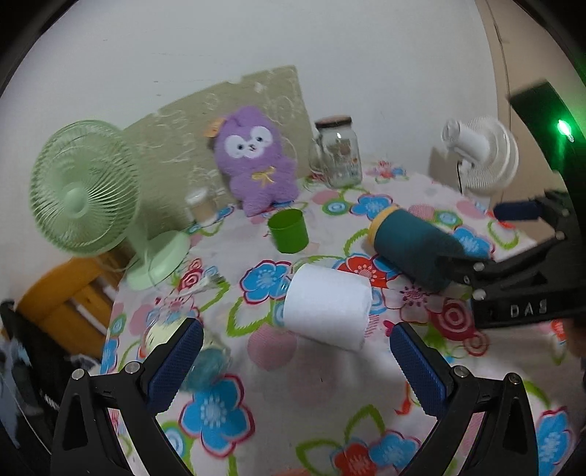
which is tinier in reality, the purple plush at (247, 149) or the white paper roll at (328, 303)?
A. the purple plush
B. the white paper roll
B. the white paper roll

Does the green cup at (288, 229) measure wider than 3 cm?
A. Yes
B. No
A. Yes

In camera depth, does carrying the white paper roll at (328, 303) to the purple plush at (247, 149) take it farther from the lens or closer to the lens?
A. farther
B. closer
A. farther

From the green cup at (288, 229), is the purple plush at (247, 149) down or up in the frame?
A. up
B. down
A. up

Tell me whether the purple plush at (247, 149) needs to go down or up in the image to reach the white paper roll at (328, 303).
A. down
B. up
A. down

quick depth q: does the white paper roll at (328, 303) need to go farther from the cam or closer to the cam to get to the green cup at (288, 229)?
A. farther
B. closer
A. farther

